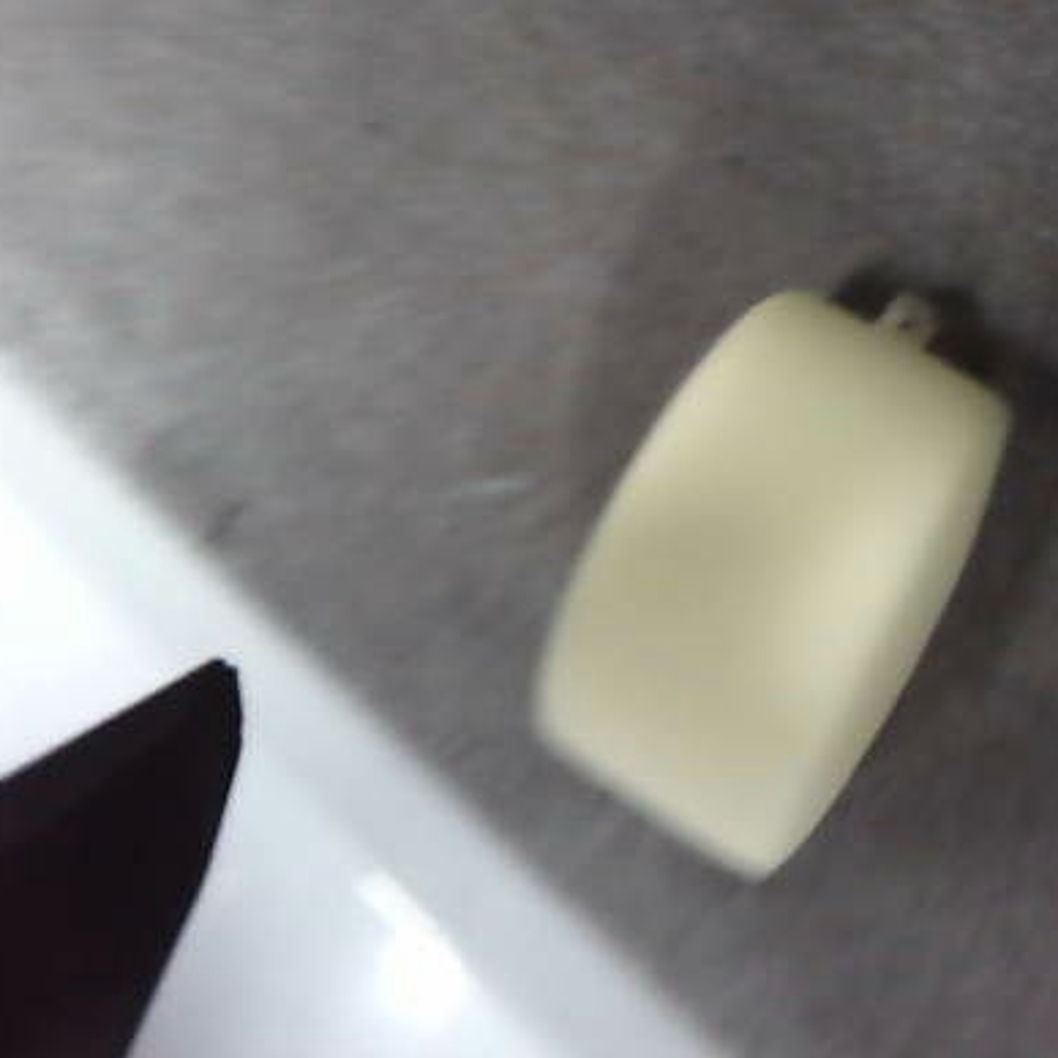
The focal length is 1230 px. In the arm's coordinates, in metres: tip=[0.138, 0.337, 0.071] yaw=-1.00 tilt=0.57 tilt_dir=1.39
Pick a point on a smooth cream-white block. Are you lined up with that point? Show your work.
Smooth cream-white block: pixel (778, 549)
Spot straight below the gripper: (686, 688)
Offset right in the image ≈ 0.010 m
Offset up in the image ≈ 0.015 m
Image right, in the arm's axes = (cos(yaw), sin(yaw)) = (cos(-1.00), sin(-1.00)) = (0.540, -0.841)
Image up, in the arm's axes = (-sin(yaw), cos(yaw)) = (0.841, 0.540)
Move = offset right · image right + offset up · image up = 0.010 · (0.540, -0.841) + 0.015 · (0.841, 0.540) = (0.018, 0.000) m
Goal = tip + move = (0.138, 0.337) + (0.018, 0.000) = (0.156, 0.337) m
Length of the move = √(0.018² + 0.000²) = 0.018 m
Lined up (within 0.02 m)? 0.018 < 0.02, so yes
